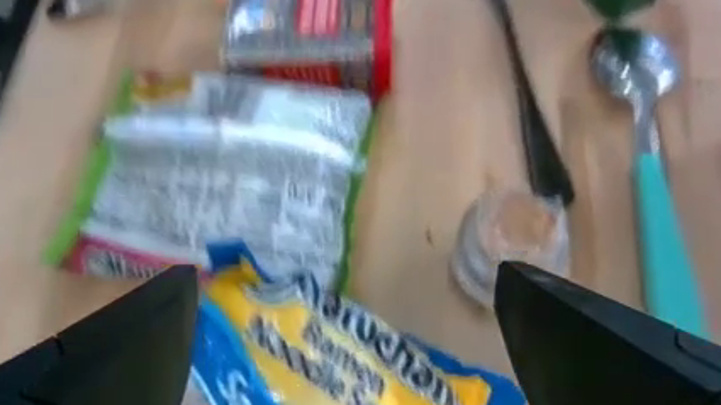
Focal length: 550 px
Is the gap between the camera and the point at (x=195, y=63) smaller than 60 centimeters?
Yes.

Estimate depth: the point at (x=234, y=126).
Around 23.9 centimeters.

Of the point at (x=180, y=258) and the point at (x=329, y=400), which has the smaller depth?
The point at (x=329, y=400).

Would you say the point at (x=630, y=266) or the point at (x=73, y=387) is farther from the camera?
The point at (x=630, y=266).

